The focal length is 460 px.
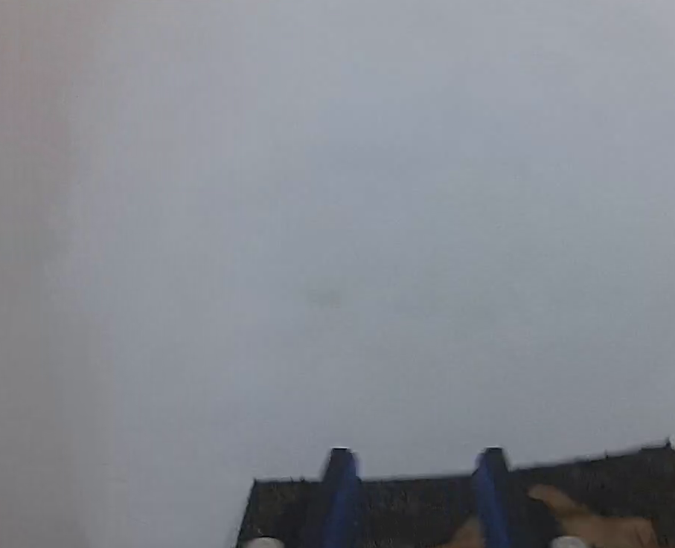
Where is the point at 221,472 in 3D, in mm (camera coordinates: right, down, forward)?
(-200, 316, 685)

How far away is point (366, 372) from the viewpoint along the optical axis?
67.4 centimetres

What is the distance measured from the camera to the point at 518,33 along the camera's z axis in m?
0.61

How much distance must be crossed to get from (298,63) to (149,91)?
229 mm

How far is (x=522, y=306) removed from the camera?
66.5 cm

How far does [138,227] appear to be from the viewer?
64.7 centimetres

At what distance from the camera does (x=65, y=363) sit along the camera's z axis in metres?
0.67

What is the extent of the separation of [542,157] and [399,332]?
0.35m

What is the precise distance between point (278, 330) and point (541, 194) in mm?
444

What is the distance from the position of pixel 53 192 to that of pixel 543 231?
2.569 ft

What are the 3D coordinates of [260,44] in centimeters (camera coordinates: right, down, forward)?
(-12.3, -33.7, 60.9)

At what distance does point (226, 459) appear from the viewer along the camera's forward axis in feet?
2.24

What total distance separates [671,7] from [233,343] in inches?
39.63

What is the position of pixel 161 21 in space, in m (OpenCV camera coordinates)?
(-0.288, -0.399, 0.600)

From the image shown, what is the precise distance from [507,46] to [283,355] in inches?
22.93

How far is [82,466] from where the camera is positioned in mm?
681

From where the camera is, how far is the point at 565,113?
0.62m

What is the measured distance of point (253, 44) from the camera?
60.8 centimetres
